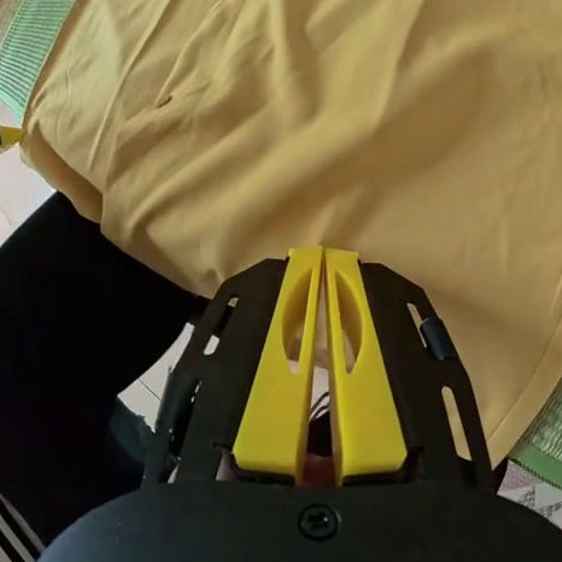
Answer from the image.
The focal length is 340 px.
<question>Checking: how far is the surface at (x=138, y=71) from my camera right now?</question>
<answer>Roughly 9.0 inches.</answer>
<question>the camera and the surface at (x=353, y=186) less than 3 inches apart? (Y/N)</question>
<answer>N.</answer>
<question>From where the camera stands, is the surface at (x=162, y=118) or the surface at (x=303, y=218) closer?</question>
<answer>The surface at (x=303, y=218).</answer>
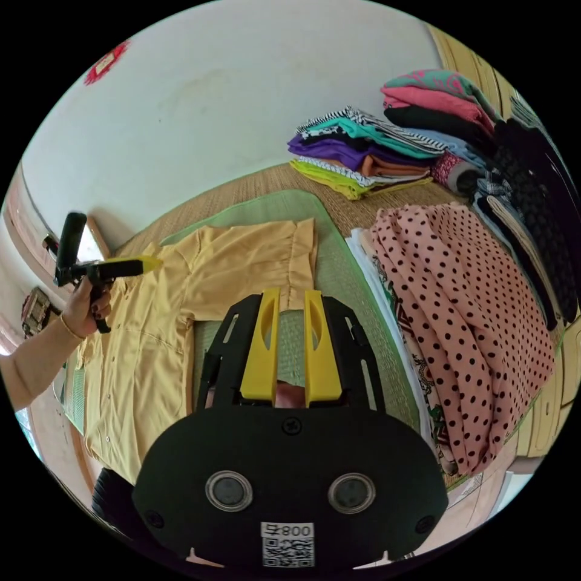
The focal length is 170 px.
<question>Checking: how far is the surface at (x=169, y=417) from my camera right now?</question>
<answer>Roughly 7.5 inches.</answer>
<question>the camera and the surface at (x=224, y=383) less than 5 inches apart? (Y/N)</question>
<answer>Y.</answer>
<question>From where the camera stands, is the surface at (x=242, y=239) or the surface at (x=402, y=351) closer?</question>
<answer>The surface at (x=402, y=351).</answer>
